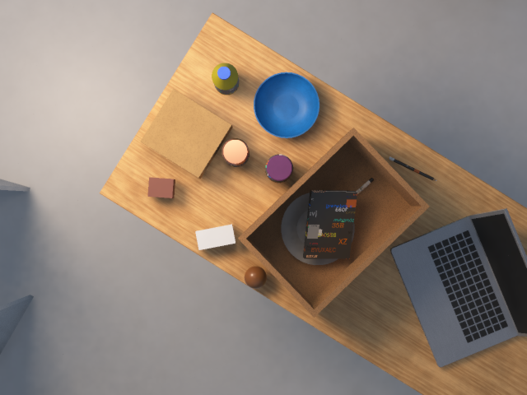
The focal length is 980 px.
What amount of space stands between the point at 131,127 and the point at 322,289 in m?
1.200

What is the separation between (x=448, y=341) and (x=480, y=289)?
15.6cm

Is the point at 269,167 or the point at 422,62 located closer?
the point at 269,167

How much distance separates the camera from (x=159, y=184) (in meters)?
2.439

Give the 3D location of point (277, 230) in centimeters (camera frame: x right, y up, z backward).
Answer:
(3.7, -8.3, -248.8)

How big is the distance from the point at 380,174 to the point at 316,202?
20.1 centimetres

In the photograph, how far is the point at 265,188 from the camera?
249.2cm

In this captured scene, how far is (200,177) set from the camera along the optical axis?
2457 mm

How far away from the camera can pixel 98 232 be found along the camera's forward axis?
3402 millimetres

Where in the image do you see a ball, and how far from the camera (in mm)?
(255, 277), 2433 mm

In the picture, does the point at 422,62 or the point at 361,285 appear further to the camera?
the point at 422,62

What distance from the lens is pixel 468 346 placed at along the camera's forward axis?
2477 mm

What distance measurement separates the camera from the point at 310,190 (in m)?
2.489

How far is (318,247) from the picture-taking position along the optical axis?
7.984 ft

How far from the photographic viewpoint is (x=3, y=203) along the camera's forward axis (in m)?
3.402

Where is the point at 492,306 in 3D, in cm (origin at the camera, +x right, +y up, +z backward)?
(57.7, -27.6, -247.8)

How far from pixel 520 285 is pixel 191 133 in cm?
87.8
